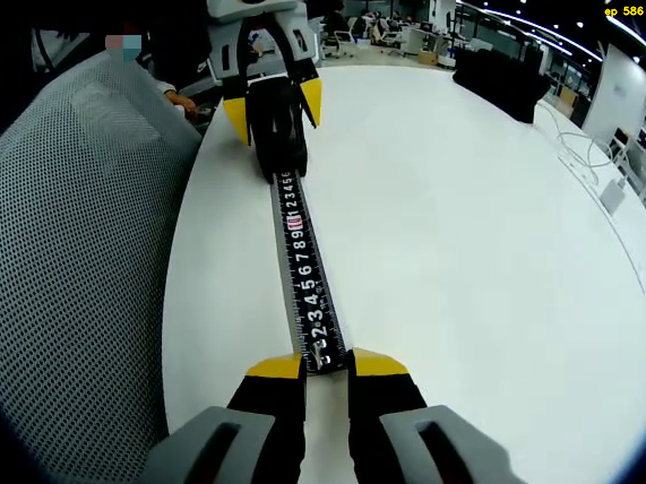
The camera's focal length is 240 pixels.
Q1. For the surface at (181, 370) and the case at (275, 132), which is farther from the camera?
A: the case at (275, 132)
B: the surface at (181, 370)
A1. A

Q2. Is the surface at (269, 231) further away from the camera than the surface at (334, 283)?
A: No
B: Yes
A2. B

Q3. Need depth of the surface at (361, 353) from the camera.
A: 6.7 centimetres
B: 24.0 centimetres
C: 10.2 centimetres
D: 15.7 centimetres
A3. C

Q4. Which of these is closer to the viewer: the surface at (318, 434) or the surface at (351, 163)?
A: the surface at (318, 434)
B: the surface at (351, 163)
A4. A

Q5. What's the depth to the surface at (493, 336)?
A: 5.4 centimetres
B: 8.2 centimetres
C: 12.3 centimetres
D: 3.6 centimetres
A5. C

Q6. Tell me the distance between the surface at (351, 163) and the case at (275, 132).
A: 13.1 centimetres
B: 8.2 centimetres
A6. B

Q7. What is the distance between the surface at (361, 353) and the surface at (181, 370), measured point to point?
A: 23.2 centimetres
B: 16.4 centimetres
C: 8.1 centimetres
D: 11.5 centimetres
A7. D

